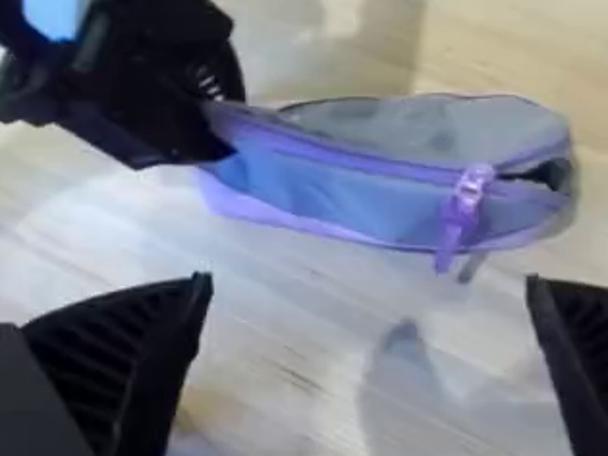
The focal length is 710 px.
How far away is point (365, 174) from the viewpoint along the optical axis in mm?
343

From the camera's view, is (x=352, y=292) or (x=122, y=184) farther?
(x=122, y=184)

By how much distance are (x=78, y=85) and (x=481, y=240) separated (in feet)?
0.70

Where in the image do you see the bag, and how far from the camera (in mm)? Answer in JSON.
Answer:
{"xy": [373, 163], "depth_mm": 342}

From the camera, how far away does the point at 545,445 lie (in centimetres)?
39.0

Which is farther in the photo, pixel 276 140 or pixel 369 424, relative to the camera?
pixel 369 424

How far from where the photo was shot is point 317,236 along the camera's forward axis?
43.9 centimetres

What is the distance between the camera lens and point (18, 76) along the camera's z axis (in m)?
0.31

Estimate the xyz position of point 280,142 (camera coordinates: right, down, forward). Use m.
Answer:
(-0.011, -0.043, 0.353)

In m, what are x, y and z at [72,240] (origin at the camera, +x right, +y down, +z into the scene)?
(-0.154, 0.008, 0.486)

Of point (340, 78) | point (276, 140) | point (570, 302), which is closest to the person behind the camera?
point (570, 302)

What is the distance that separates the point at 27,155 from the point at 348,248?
0.24m

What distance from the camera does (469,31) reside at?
0.43 meters

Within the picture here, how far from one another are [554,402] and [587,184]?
127 millimetres

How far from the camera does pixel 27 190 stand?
1.640 ft

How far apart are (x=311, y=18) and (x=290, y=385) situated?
23.3cm

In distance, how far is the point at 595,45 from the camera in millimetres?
404

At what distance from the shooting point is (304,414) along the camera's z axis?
43.0cm
